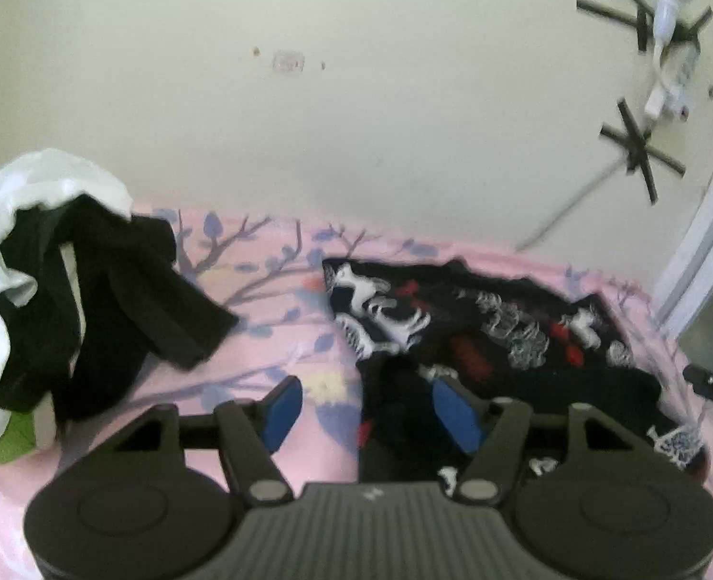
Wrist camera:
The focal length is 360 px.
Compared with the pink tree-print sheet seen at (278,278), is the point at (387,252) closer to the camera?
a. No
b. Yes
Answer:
a
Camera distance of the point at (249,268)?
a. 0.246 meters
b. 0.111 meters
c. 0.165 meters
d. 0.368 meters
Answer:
d
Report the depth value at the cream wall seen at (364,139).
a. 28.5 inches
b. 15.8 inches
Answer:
b
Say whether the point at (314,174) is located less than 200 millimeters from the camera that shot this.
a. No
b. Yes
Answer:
a
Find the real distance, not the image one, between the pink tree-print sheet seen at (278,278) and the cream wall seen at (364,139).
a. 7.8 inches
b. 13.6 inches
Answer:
a
